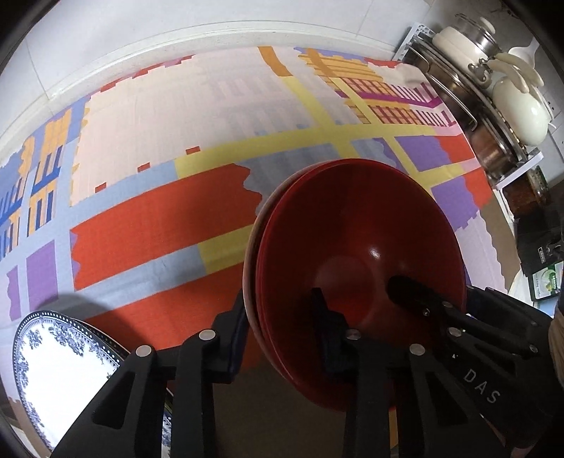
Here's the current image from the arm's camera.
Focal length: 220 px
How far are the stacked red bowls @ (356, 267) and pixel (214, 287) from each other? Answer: 4 inches
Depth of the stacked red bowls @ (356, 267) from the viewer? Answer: 5 inches
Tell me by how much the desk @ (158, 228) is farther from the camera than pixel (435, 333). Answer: 3 inches
